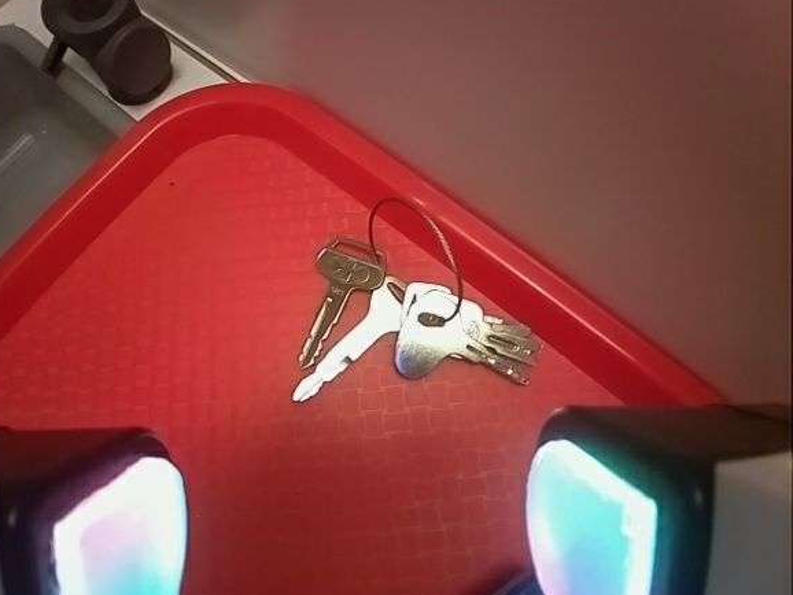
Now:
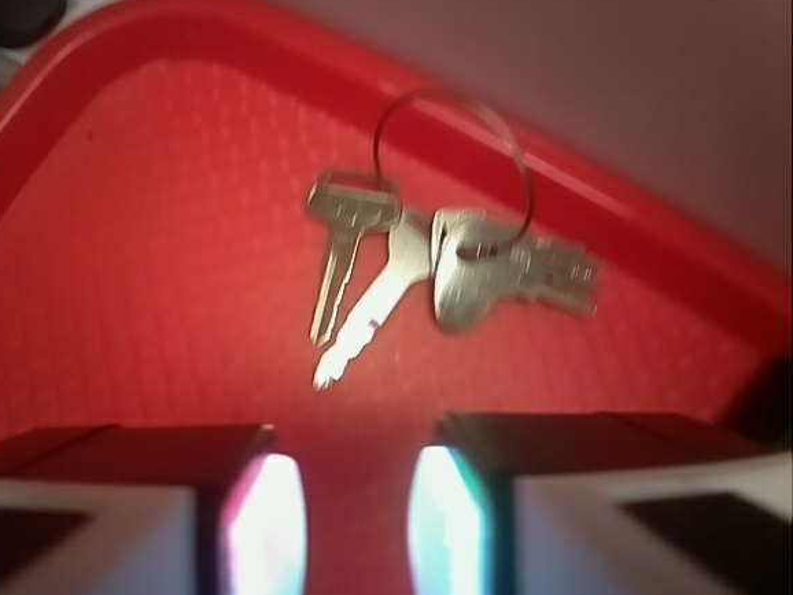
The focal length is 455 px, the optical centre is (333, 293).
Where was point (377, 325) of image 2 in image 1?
[350, 361]
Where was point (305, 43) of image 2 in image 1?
[335, 140]
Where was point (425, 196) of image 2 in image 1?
[406, 269]
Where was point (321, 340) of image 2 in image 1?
[306, 364]
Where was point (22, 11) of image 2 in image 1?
[137, 79]
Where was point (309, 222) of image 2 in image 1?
[316, 274]
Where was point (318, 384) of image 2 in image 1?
[296, 398]
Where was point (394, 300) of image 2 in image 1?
[367, 344]
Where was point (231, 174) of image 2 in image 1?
[266, 229]
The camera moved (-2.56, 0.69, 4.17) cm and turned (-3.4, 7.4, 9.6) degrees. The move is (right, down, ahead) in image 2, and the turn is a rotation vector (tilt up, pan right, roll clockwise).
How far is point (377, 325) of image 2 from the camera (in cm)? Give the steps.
Same point in image 1: (350, 361)
Lens distortion: small
With the camera's turn undone = (350, 361) rotated by (3.4, -7.4, -9.6) degrees = (300, 335)
Disparity in x = 300 - 377 = -77 px
Pixels from centre = 300 - 333 = -33 px
Depth = (focal length * move right - pixels from centre * move ahead) / disparity = (455 * (-2.56) - (-33) * 4.17) / (-77) = (-1164.8 - (-137.61)) / (-77) = -1027.19 / (-77) = 13.3 cm
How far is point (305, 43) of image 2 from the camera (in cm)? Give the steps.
Same point in image 1: (335, 140)
Lens distortion: small
With the camera's turn undone = (335, 140) rotated by (3.4, -7.4, -9.6) degrees = (247, 114)
Disparity in y = 114 - 43 = 71 px
Pixels from centre = 114 - 293 = -179 px
Depth = (focal length * move down - pixels from centre * move ahead) / disparity = (455 * 0.69 - (-179) * 4.17) / 71 = (313.95 - (-746.43)) / 71 = 1060.38 / 71 = 14.9 cm
